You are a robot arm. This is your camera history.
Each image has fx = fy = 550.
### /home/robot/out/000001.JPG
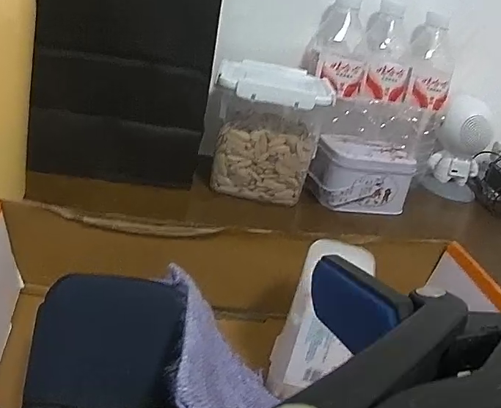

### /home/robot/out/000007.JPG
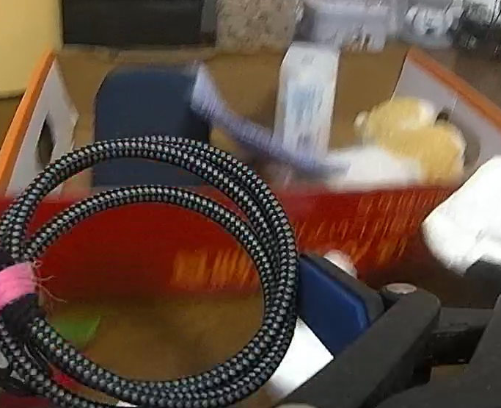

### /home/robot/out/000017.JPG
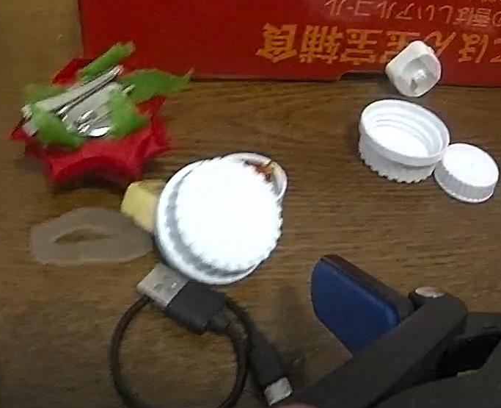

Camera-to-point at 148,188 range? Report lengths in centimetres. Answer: about 18.6 cm
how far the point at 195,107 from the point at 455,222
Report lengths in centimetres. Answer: about 12.8 cm
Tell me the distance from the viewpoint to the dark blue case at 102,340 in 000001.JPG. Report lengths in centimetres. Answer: about 21.9 cm
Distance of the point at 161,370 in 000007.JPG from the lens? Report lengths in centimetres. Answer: about 25.0 cm
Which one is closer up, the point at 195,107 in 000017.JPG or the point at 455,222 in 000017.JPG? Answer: the point at 455,222 in 000017.JPG
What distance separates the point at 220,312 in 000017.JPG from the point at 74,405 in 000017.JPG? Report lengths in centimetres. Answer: about 5.3 cm
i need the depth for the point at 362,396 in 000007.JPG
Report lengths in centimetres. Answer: about 7.2 cm
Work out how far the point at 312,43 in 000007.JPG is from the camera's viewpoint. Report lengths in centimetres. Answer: about 67.3 cm
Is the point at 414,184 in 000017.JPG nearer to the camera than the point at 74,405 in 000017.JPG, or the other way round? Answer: the point at 74,405 in 000017.JPG
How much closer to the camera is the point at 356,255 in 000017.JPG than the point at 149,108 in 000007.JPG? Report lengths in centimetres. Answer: 12.1 cm
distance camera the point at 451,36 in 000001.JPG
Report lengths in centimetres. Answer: about 67.3 cm
